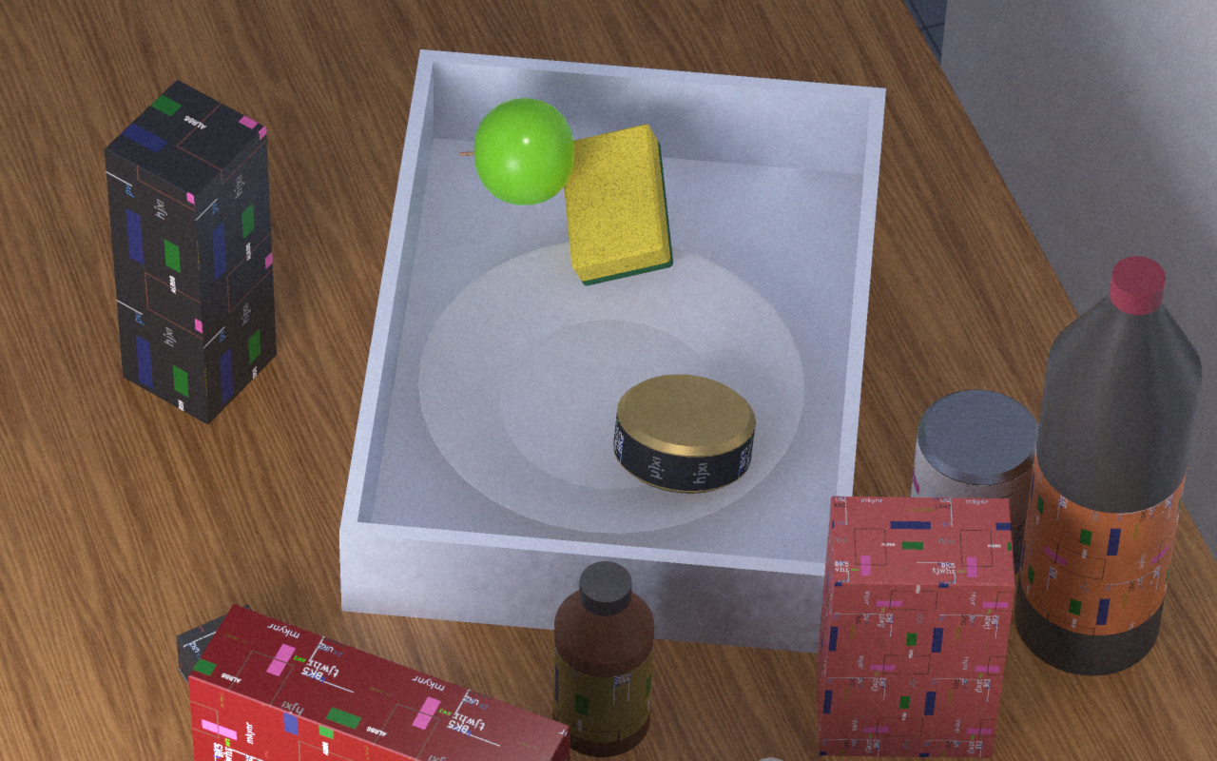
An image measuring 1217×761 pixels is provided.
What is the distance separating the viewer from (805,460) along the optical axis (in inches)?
122.32

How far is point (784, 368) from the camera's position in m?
3.128

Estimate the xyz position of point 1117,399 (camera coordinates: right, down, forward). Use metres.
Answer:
(0.286, 0.010, 2.825)

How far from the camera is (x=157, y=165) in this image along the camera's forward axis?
2.974 metres

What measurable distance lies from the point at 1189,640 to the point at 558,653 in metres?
0.396

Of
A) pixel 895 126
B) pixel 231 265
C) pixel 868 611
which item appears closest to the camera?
pixel 868 611

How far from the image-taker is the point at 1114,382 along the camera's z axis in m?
2.822

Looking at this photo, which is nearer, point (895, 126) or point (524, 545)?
point (524, 545)

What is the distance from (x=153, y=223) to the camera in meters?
3.004

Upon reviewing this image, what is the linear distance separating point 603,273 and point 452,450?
0.168 m

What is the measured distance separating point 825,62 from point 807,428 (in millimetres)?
320

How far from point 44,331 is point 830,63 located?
559mm

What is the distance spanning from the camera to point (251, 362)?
10.270ft

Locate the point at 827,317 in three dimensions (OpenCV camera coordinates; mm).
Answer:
(139, -40, 3184)

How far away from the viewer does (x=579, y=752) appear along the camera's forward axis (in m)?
2.962

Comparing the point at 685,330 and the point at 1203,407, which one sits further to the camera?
the point at 1203,407

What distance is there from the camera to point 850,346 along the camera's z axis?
10.081 feet
